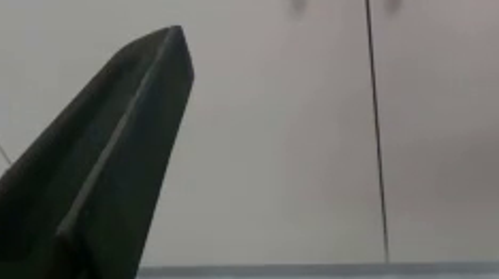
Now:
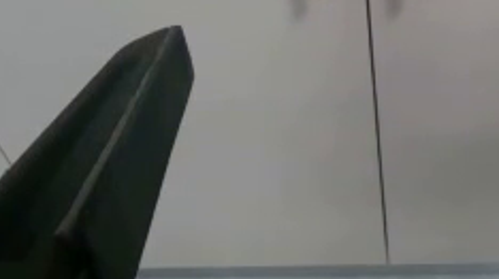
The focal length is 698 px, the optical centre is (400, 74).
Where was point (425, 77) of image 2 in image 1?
[425, 75]
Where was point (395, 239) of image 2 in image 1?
[395, 239]
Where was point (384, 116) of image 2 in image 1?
[384, 113]
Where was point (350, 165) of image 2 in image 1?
[350, 163]
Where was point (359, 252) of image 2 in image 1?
[358, 251]
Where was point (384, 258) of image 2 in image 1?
[384, 257]
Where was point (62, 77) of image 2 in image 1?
[61, 75]
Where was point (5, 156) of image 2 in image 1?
[5, 156]
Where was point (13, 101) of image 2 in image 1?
[12, 98]
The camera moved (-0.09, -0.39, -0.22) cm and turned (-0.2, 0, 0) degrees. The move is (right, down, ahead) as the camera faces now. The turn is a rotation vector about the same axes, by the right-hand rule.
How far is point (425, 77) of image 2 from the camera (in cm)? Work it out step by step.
In image 1: (425, 75)
Lens distortion: small
With the camera's turn undone = (425, 75) rotated by (0.2, 0, 0) degrees = (425, 73)
Disparity in y = 73 - 77 = -4 px, too small to triangulate
Estimated depth: about 63.9 cm
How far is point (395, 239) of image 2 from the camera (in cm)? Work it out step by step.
In image 1: (395, 239)
Lens distortion: small
With the camera's turn undone = (395, 239) rotated by (0.2, 0, 0) degrees = (395, 236)
Disparity in y = 236 - 239 = -3 px, too small to triangulate
Estimated depth: about 82.6 cm
